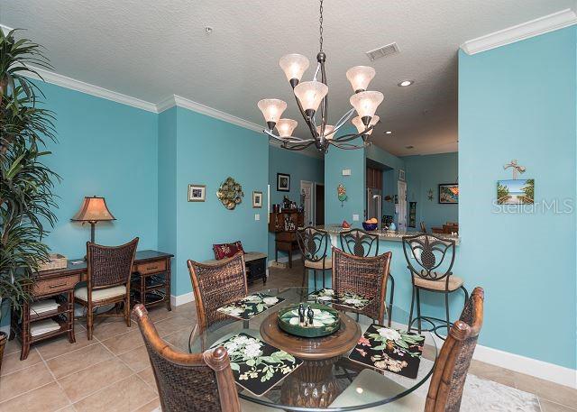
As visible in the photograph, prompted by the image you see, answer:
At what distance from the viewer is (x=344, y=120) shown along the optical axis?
2.17m

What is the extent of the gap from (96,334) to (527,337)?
412cm

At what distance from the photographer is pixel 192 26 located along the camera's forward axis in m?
2.26

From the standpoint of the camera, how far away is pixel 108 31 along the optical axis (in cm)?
233

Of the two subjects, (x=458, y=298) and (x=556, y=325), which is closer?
(x=556, y=325)

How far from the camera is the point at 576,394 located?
1.99 metres

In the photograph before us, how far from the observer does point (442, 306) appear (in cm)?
275

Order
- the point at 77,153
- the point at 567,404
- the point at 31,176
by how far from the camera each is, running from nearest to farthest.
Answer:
the point at 567,404 < the point at 31,176 < the point at 77,153

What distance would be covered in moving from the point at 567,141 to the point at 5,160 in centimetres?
439

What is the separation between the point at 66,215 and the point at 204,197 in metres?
1.66

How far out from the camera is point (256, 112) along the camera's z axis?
14.0 ft

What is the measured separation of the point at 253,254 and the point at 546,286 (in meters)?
3.72

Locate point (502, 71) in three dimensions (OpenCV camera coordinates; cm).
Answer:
(187, -117, 235)

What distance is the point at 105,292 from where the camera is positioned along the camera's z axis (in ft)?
9.53

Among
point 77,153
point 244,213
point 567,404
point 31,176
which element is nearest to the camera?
point 567,404

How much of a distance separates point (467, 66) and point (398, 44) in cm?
68

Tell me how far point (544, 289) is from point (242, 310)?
2.42 metres

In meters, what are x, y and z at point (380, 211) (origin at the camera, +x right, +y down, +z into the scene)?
(2.34, 0.14, 6.82)

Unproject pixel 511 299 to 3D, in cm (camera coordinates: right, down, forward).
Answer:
(192, 81, 232)

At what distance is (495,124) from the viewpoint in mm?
2383

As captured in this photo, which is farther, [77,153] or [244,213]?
[244,213]

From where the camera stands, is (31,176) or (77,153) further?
(77,153)

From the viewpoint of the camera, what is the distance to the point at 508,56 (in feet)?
7.64
